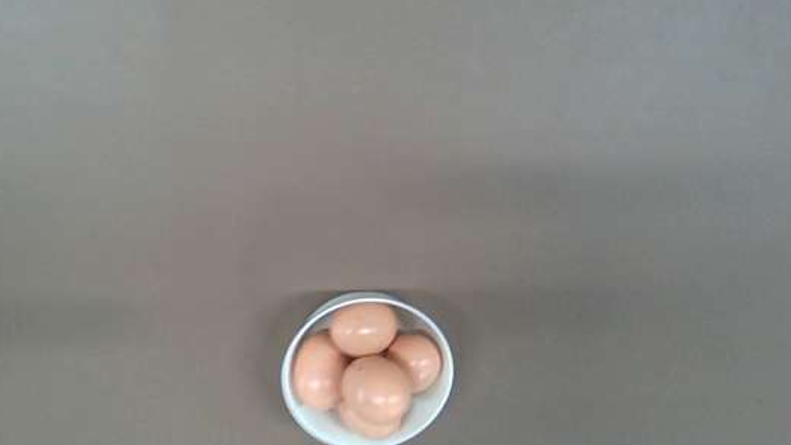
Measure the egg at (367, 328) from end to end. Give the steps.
Physical span ≈ 4.9 cm
Opposite edges: (330, 334), (399, 324)
Apparent span = sqrt((399 - 330)^2 + (334 - 324)^2) = 70 px
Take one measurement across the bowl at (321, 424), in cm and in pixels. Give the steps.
Physical span ≈ 12.0 cm
Opposite edges: (282, 371), (452, 371)
Apparent span = 452 - 282 = 170 px
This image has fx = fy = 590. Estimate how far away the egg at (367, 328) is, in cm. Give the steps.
Depth = focal length * physical span / apparent span = 590 * 4.9 / 70 = 41.3 cm
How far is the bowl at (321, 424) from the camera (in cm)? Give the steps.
Depth = focal length * physical span / apparent span = 590 * 12.0 / 170 = 41.6 cm
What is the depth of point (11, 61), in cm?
37.9
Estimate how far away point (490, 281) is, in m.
0.439
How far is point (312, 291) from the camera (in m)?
0.436
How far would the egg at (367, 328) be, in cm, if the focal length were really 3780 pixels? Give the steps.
Depth = focal length * physical span / apparent span = 3780 * 4.9 / 70 = 264.6 cm
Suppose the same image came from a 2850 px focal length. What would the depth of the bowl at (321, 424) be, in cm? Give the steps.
Depth = focal length * physical span / apparent span = 2850 * 12.0 / 170 = 201.2 cm
